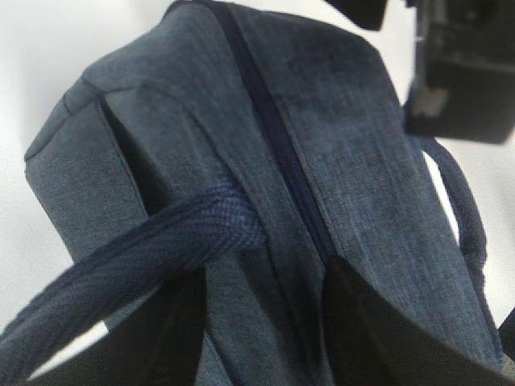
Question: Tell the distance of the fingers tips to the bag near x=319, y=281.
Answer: approx. 1.6cm

